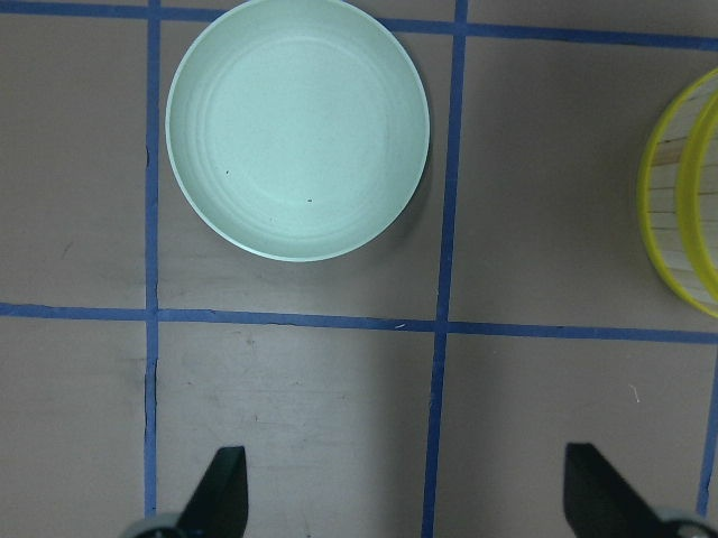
Give me the depth of the point at (331, 257).
[1] 80 centimeters [2] 40 centimeters
[2]
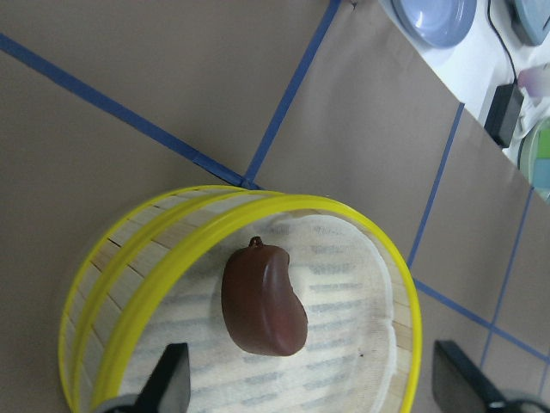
Give me the depth of the point at (59, 161).
[1] 6 centimeters [2] 13 centimeters [3] 26 centimeters [4] 54 centimeters
[3]
